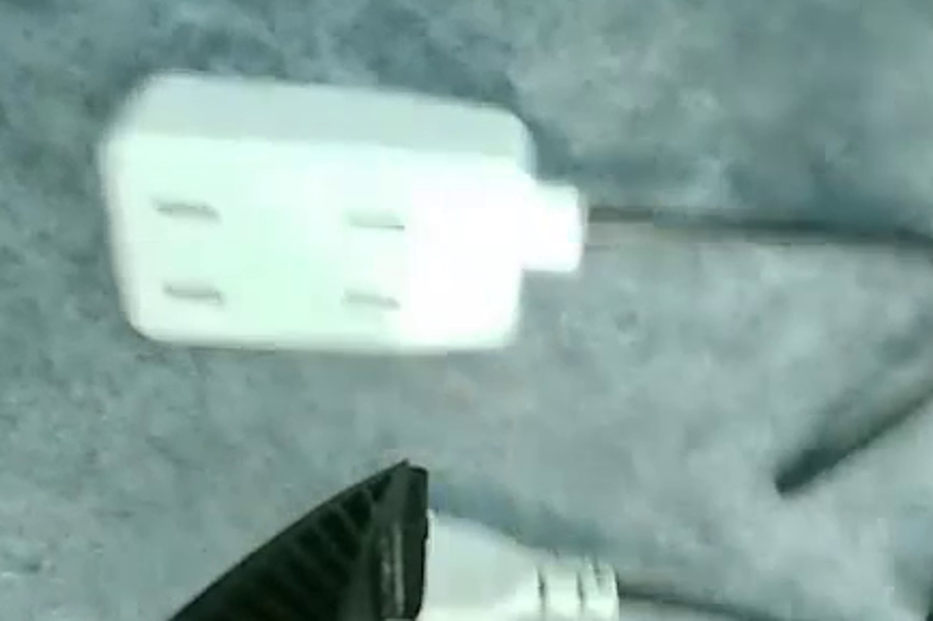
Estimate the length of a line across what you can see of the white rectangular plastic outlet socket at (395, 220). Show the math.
True size ≈ 6.0 cm
Edges: (105, 205), (586, 230)
Apparent size = √((586 - 105)² + (230 - 205)²) = 482 px
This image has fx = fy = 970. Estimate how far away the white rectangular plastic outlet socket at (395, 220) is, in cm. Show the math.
Depth = focal length · true size / apparent size = 970 · 6.0 / 482 = 12.1 cm
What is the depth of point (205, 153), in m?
0.11
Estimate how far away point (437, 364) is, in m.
0.15
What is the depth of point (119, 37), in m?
0.12
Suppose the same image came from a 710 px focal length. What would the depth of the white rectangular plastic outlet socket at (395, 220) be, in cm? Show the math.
Depth = focal length · true size / apparent size = 710 · 6.0 / 482 = 8.8 cm
